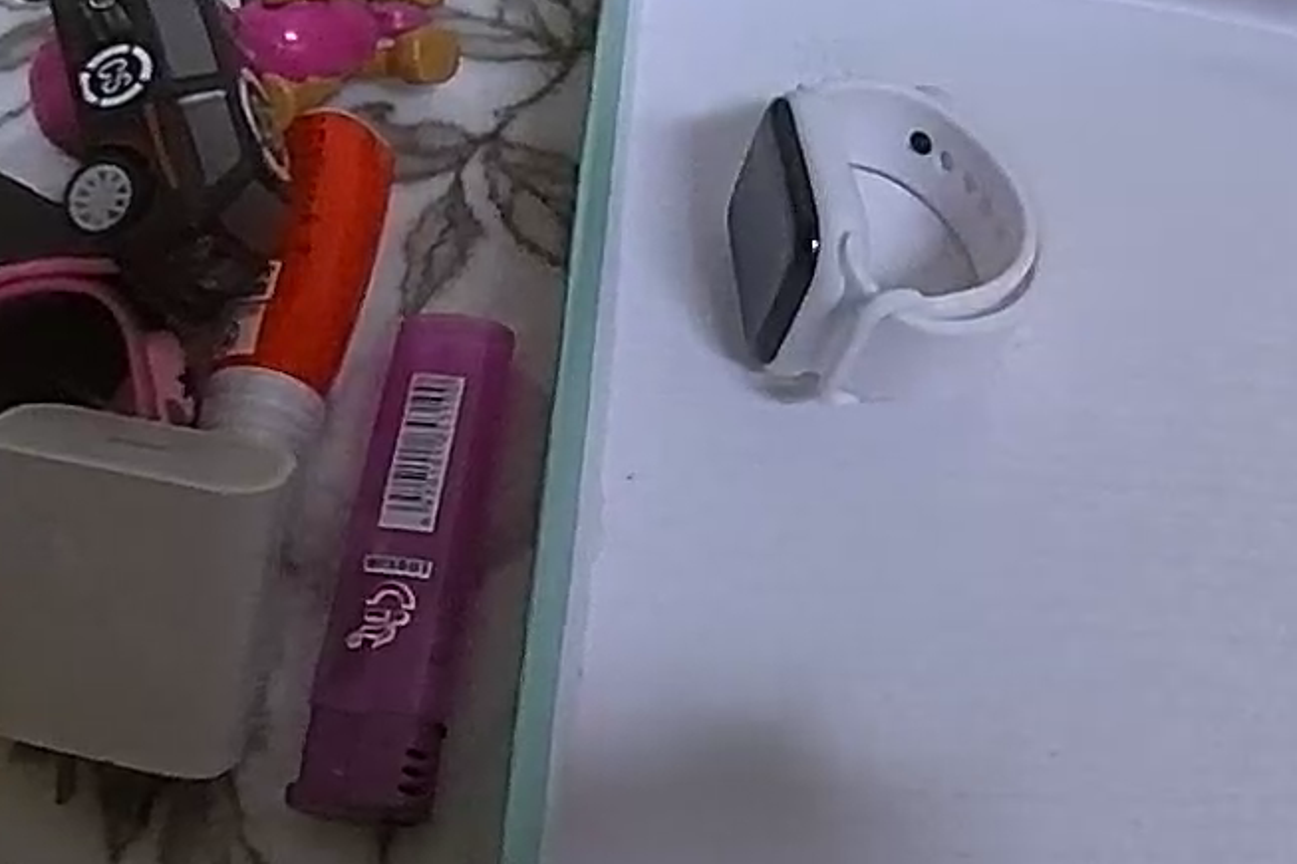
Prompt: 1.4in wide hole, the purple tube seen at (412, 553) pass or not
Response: yes

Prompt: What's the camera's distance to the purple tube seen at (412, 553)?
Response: 17.7cm

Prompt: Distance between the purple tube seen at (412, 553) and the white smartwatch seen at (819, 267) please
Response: 7.1cm

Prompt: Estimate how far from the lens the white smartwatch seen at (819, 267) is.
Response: 16.3cm

